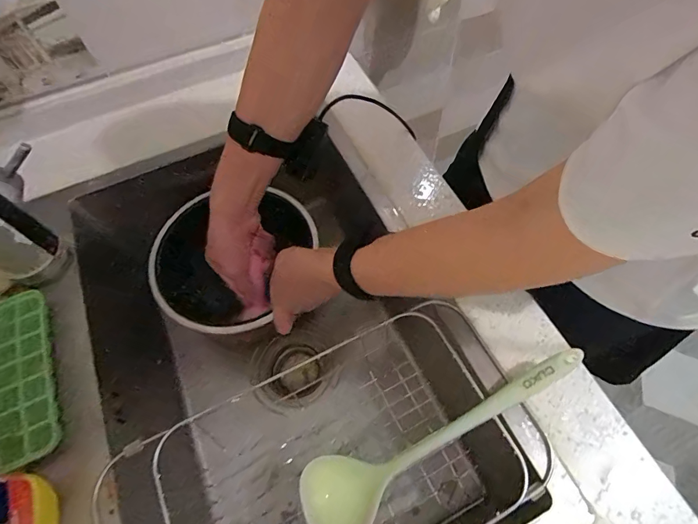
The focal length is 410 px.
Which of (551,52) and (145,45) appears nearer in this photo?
(551,52)

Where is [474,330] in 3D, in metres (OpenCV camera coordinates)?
(0.135, 0.074, 0.431)

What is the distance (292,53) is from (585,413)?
438 millimetres

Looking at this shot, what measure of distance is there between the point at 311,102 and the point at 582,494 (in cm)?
44.6

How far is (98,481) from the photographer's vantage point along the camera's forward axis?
387mm

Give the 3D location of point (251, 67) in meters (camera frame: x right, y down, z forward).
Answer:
(-0.092, -0.186, 0.399)

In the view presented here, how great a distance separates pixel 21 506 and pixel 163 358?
0.906 ft

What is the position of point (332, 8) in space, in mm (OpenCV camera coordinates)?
(-13, -219, 355)

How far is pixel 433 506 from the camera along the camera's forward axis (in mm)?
525

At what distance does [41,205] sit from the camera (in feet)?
1.754

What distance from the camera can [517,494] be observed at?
1.161 ft

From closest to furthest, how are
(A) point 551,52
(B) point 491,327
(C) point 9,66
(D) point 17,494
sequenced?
(A) point 551,52, (D) point 17,494, (B) point 491,327, (C) point 9,66

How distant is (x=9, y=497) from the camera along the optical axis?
326 millimetres

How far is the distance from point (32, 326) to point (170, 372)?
0.194 metres

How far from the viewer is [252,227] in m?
0.500

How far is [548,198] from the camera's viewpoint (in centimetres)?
23.9

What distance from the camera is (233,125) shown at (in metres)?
0.431

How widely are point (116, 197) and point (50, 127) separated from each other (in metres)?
0.159

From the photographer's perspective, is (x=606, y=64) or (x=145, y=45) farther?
(x=145, y=45)

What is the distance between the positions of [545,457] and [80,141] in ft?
2.329

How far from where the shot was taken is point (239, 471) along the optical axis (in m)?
0.545

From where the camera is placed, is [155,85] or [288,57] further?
[155,85]

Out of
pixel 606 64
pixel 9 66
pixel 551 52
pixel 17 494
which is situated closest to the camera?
pixel 606 64
